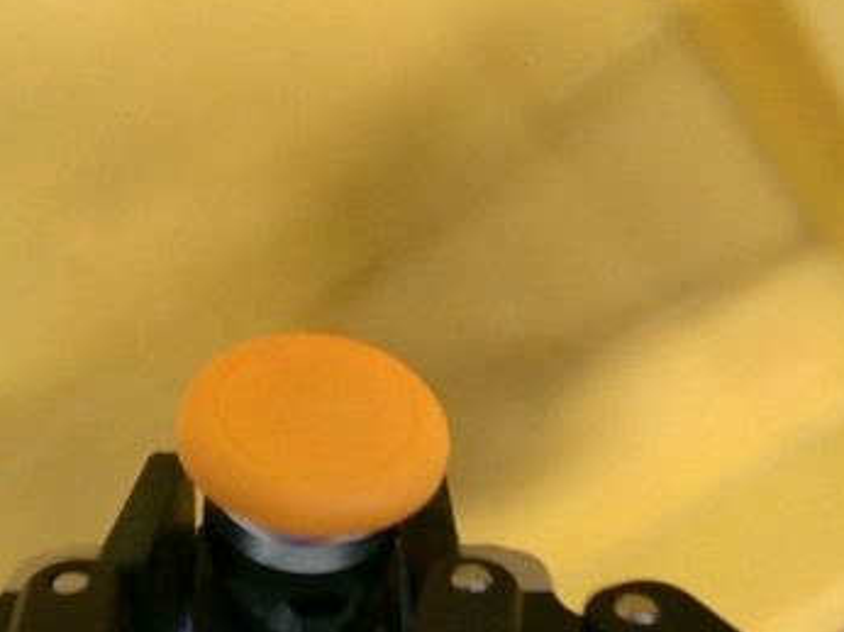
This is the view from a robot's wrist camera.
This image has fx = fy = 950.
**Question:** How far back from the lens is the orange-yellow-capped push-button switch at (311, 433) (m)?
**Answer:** 0.134 m, roughly.

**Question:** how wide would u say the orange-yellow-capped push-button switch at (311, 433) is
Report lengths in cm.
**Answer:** Roughly 3.8 cm.

